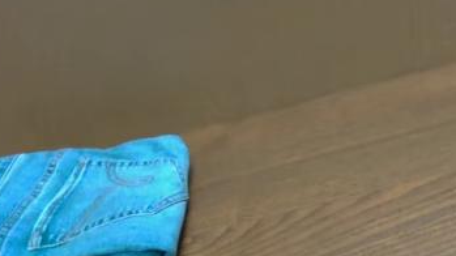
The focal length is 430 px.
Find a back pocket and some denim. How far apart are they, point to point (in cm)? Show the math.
Back pocket: pixel (114, 190), depth ≈ 41.8 cm
Denim: pixel (65, 220), depth ≈ 39.8 cm
Offset in the image plane ≈ 4.7 cm
Depth offset = 41.8 - 39.8 = 2.0 cm
Straight-line distance = √(offset in the image plane² + depth offset²) = √(4.7² + 2.0²) = 5.1 cm
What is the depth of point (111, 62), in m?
0.56
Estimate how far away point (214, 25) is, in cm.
55.1
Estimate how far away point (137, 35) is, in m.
0.55
